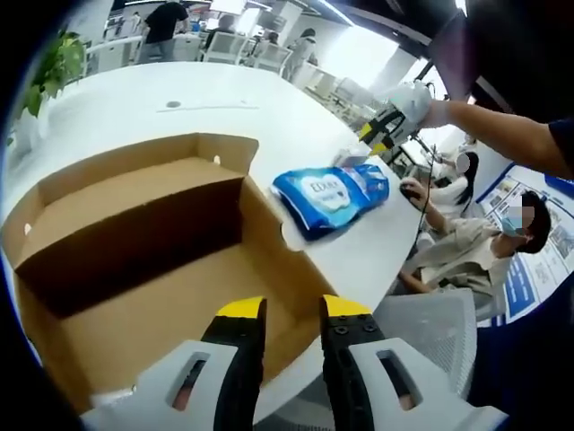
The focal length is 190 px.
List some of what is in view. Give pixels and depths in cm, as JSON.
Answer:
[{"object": "shoe box", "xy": [152, 260], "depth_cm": 15.9}]

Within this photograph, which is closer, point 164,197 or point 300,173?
point 164,197

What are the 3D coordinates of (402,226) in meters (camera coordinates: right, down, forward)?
(0.292, 0.035, 0.452)

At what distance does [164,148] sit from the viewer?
0.729 feet

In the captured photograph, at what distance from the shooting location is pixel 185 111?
0.35 meters

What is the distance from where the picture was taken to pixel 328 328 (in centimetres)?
6.9

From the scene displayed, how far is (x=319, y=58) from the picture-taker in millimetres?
3465

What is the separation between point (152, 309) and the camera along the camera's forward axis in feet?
0.44

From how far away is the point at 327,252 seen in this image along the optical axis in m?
0.29

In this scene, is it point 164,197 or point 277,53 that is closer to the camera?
point 164,197

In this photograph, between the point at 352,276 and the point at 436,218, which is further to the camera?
the point at 436,218

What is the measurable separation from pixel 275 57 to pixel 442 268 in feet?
10.54

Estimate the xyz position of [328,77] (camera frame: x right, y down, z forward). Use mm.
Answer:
(819, -3242, 3611)

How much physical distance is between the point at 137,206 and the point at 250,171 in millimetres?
222

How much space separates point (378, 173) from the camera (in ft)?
1.36

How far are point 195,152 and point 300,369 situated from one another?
0.34 m

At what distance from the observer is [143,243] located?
0.14 m

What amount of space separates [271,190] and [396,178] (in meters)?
0.58
